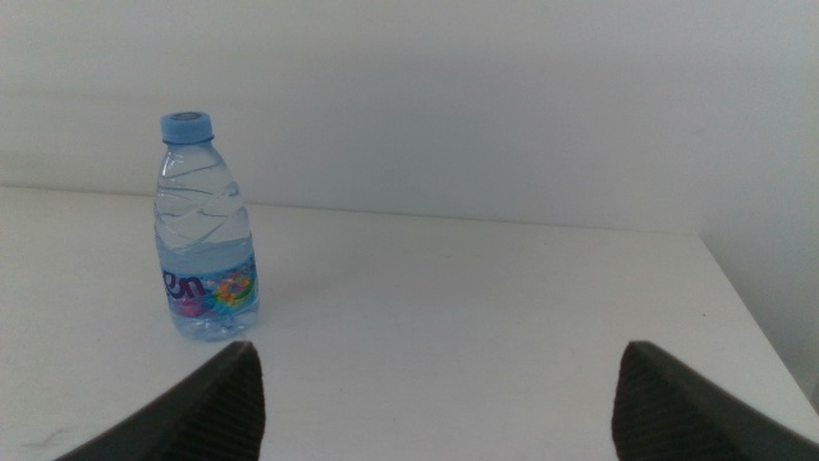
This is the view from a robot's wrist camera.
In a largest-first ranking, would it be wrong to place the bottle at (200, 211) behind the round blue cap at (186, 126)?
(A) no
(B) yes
(B) yes
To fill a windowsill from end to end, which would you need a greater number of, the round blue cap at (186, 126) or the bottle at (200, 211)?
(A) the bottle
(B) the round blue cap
(B) the round blue cap
